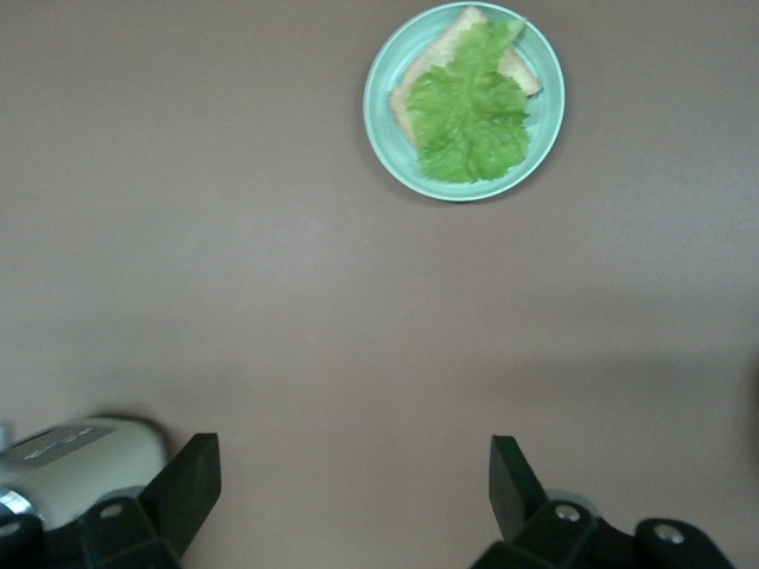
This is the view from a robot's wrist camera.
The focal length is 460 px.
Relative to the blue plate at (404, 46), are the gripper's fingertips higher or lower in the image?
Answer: lower
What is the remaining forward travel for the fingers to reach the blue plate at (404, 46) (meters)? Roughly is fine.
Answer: 0.34 m
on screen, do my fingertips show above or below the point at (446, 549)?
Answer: above
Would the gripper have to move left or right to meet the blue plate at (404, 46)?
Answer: right
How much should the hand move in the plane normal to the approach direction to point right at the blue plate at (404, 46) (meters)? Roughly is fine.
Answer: right by 0.03 m and up by 0.29 m
